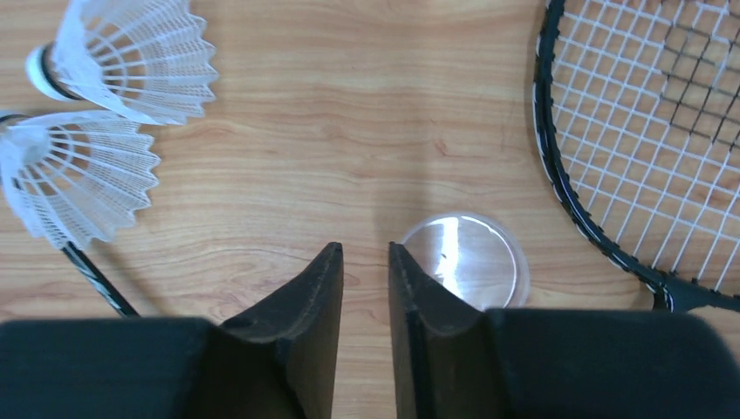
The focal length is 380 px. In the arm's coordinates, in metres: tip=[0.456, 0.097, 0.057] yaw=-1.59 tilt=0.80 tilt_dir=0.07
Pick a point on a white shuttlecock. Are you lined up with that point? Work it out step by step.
White shuttlecock: at (124, 60)
Spot straight below the gripper: (362, 237)
Gap right in the image ≈ -0.119 m
Gap up in the image ≈ 0.090 m
Image right, in the arm's axes = (cos(yaw), sin(yaw)) = (cos(-1.59), sin(-1.59)) = (-0.019, -1.000)
Image up, in the arm's axes = (-sin(yaw), cos(yaw)) = (1.000, -0.019)
Move = gap right × image right + gap up × image up = -0.119 × (-0.019, -1.000) + 0.090 × (1.000, -0.019) = (0.092, 0.117) m
New position = tip + move = (0.456, 0.097) + (0.092, 0.117) = (0.548, 0.214) m
Distance to move = √(0.092² + 0.117²) = 0.149 m
Lined up (within 0.02 m)? 0.149 ≥ 0.02, so no
